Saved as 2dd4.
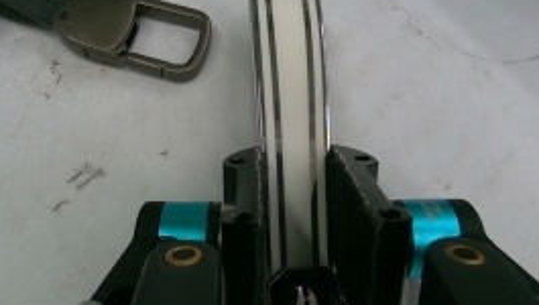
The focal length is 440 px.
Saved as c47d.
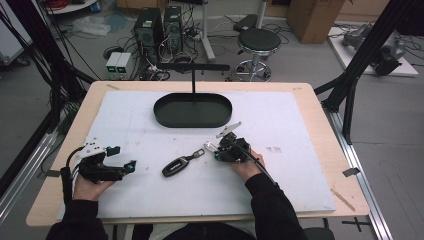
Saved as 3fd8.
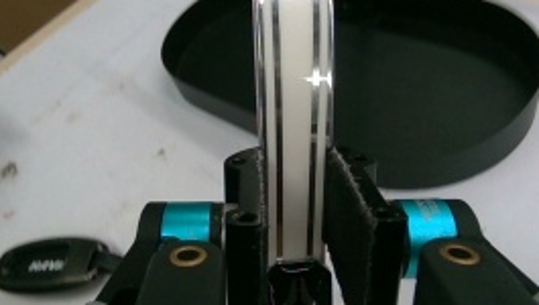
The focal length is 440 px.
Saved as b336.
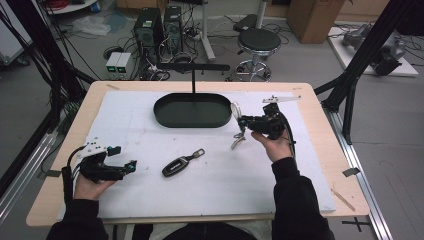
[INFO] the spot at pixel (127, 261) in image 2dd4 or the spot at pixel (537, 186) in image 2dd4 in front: The spot at pixel (127, 261) in image 2dd4.
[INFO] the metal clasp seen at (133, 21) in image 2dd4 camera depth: 4.7 inches.
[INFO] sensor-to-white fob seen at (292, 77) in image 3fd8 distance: 3.7 inches.
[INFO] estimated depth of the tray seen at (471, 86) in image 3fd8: 11.5 inches.
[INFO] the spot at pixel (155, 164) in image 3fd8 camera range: 13.1 inches.
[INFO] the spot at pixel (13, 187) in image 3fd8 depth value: 14.5 inches.
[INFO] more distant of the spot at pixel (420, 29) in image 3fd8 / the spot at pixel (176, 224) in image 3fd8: The spot at pixel (420, 29) in image 3fd8.
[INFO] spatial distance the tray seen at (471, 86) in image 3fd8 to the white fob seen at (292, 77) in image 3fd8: 9.3 inches.
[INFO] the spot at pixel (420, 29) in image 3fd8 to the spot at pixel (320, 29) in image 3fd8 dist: 10.9 inches.
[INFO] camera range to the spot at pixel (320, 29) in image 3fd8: 3.6 inches.
